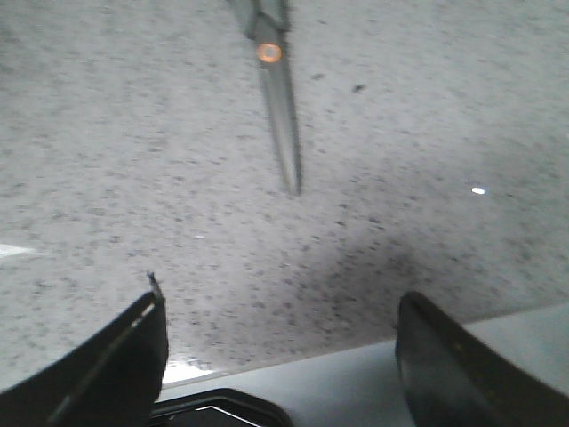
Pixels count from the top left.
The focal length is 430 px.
Compute the depth of the spot at pixel (53, 51) in camera coordinates.
254 millimetres
Depth reading at the spot at pixel (289, 67)?
251 millimetres
the depth at the spot at pixel (304, 165)?
239 millimetres
What's the range from the camera to the spot at pixel (482, 234)?
230 millimetres
Checking: how far is the spot at pixel (541, 205) from my camera right now?
234 millimetres
I want to know how far the spot at pixel (73, 359) is from the camera.
81 millimetres
In three-dimensional space, how far apart are the spot at pixel (73, 359) and the spot at pixel (304, 165)?
173 millimetres
Find the depth of the spot at pixel (283, 328).
221 millimetres
